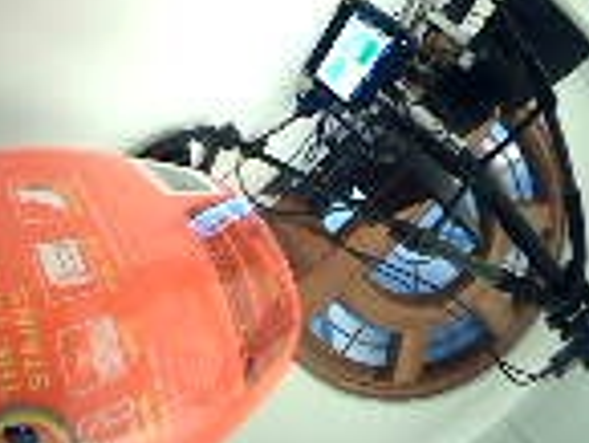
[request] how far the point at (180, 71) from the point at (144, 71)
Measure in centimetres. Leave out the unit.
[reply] 3.5
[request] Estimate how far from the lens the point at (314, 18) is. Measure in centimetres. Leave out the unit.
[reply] 29.8
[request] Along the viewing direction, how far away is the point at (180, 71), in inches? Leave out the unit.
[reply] 8.0
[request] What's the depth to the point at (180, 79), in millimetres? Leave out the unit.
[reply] 211
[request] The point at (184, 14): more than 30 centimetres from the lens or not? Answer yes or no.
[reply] No.
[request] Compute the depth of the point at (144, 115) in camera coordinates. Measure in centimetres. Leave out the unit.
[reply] 21.5
